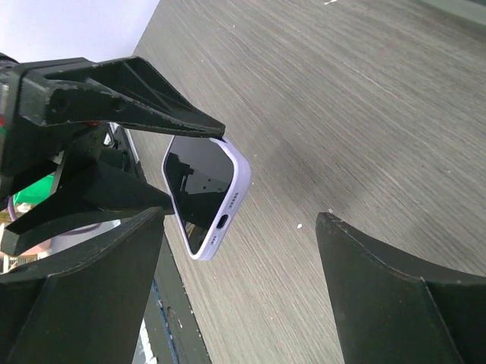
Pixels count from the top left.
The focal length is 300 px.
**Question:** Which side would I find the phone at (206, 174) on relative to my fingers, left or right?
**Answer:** left

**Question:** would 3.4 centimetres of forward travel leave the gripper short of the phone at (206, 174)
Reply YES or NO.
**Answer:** YES

